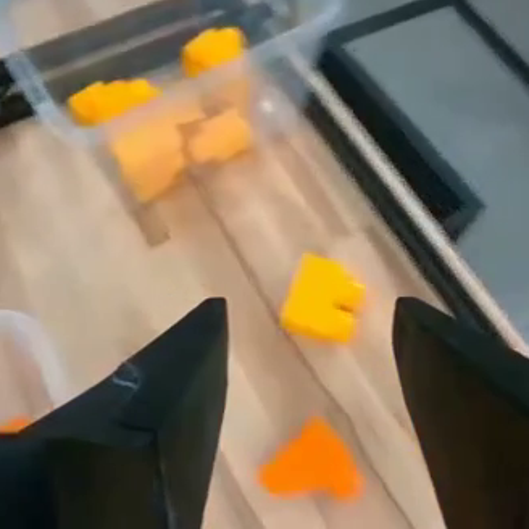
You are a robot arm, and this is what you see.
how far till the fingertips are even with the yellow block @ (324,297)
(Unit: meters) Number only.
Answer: 0.298
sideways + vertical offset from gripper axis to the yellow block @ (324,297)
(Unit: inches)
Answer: right 1.2 / down 5.9
